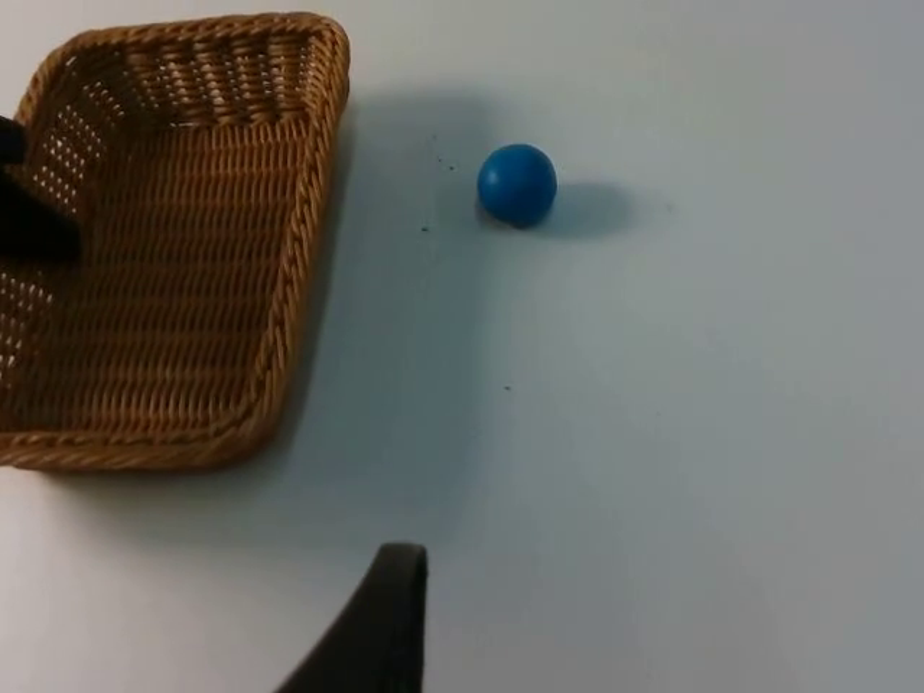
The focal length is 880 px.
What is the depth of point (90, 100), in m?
0.555
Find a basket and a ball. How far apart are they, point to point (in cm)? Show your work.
Basket: pixel (312, 218), depth ~ 46.7 cm
Ball: pixel (516, 184), depth ~ 46.8 cm
Difference across the image ~ 10.9 cm
Depth difference = 46.8 - 46.7 = 0.1 cm
Straight-line distance = sqrt(difference across the image**2 + depth difference**2) = sqrt(10.9**2 + 0.1**2) = 10.9 cm
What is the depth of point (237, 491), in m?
0.438
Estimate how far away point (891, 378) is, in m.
0.414
